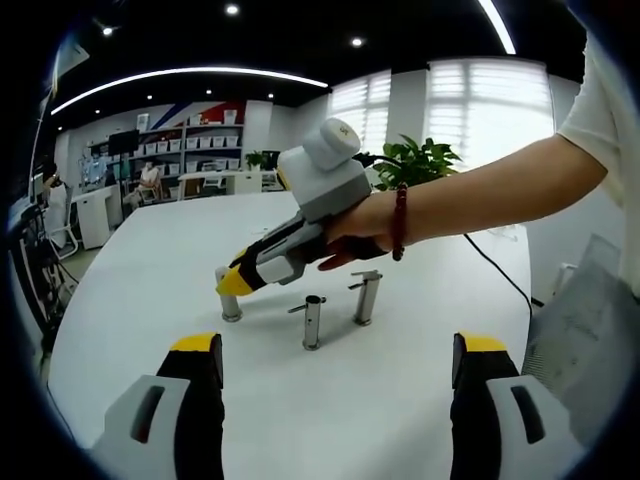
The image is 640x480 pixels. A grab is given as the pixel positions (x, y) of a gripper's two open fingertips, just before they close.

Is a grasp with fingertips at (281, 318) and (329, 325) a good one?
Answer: Yes

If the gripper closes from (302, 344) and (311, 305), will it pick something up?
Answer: Yes

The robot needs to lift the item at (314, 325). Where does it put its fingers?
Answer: [[270, 323], [340, 320]]

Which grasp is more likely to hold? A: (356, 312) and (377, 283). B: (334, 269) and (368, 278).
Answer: A

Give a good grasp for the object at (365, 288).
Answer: [[336, 293], [392, 296]]

